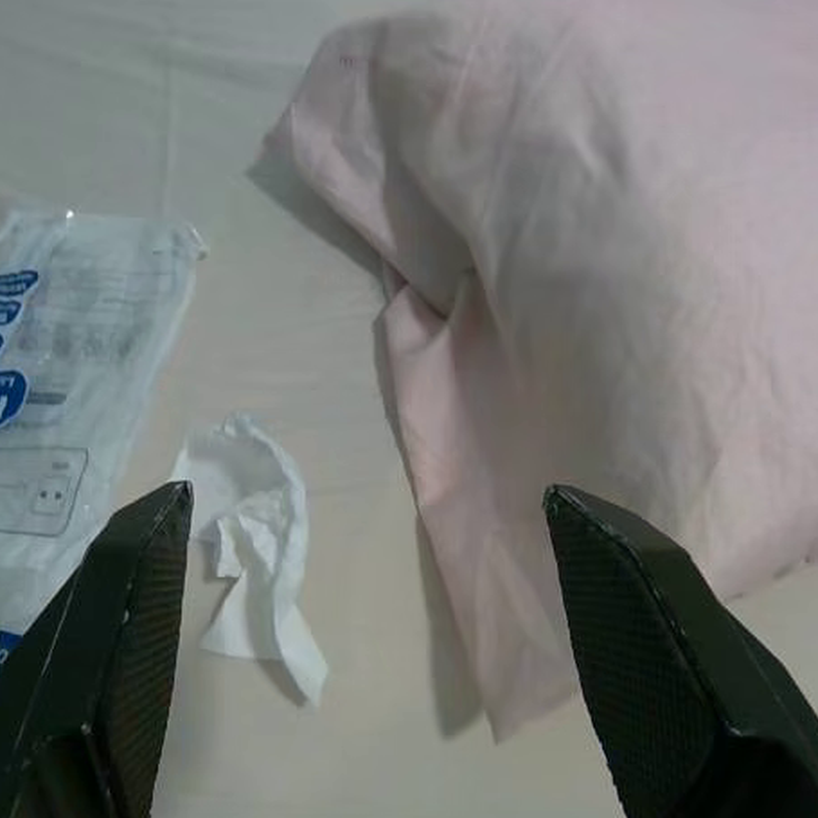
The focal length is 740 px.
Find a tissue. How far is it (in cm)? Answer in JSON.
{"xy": [254, 554], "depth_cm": 33.9}
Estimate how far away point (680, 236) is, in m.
0.289
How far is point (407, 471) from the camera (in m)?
0.387
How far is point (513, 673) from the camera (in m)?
0.300
